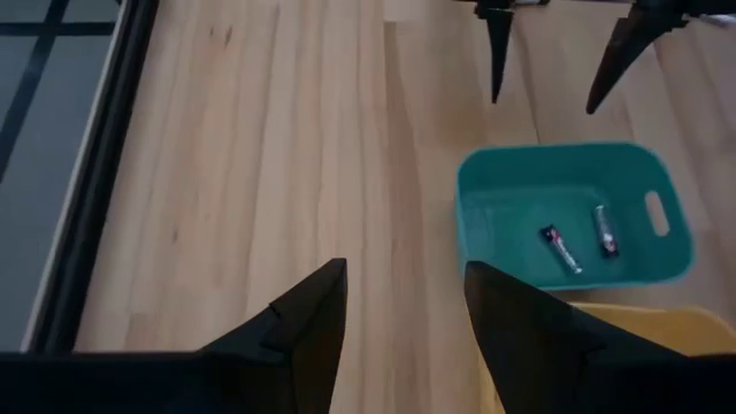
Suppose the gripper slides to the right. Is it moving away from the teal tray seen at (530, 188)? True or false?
false
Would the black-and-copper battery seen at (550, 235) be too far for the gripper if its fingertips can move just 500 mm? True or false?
false
